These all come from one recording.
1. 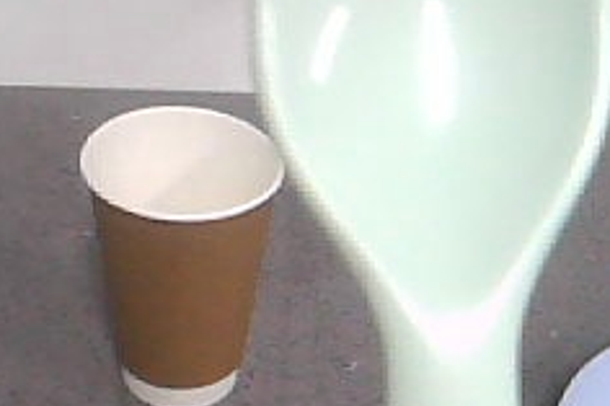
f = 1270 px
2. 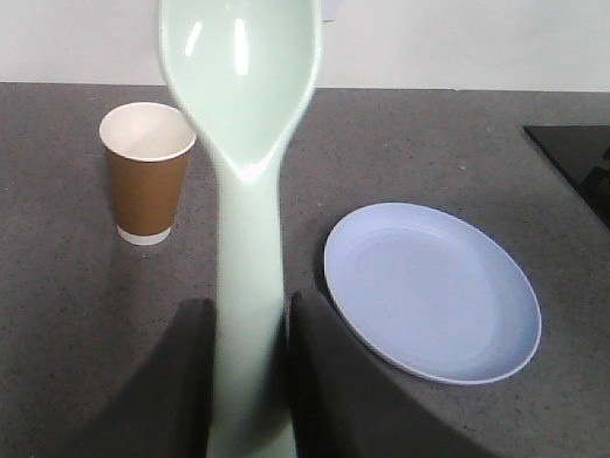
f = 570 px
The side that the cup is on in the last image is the left.
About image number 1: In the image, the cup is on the left.
